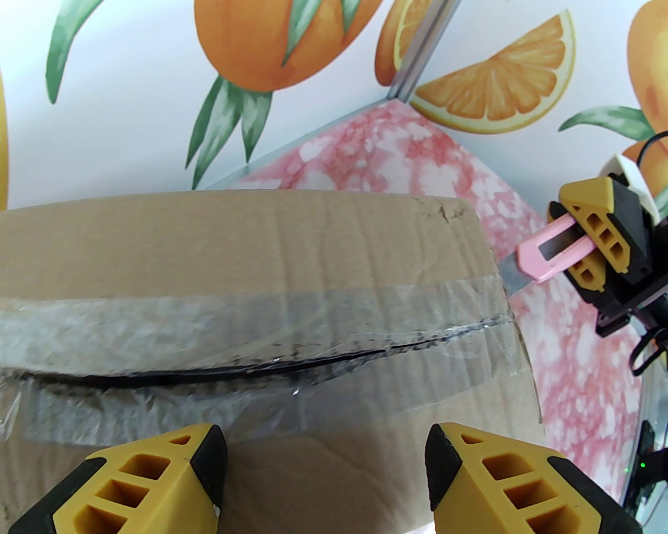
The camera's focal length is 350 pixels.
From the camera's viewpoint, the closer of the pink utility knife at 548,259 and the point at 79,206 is the point at 79,206.
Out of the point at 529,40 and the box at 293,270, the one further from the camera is the point at 529,40.
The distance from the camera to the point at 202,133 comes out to 11.6 inches.
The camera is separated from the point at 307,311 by 4.7 inches.
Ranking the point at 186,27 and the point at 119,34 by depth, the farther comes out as the point at 186,27.
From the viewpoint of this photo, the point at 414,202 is 6.3 inches away.
